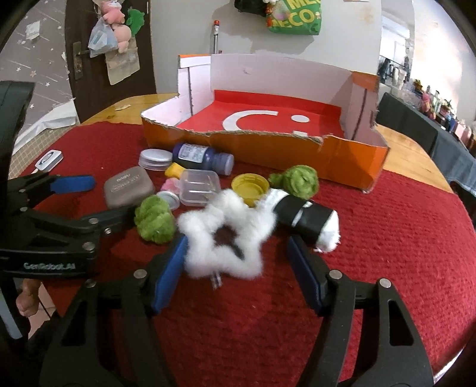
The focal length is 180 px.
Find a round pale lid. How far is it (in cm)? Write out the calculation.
Pixel: (169, 196)
Edges: (162, 190), (178, 207)
Size in the image = sqrt((178 - 162)^2 + (207 - 190)^2) = 23 px
Physical size ≈ 1.8 cm
Distance from the camera = focal length * physical size / size in the image = 180 * 1.8 / 23 = 14.1 cm
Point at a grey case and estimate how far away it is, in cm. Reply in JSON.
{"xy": [131, 186], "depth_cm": 14.1}
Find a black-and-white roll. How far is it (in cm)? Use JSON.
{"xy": [316, 222], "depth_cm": 11.0}
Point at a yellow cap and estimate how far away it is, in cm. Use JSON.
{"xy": [250, 187], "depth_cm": 15.6}
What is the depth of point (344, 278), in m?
0.066
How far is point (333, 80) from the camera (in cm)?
25.2
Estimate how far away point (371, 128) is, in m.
0.170
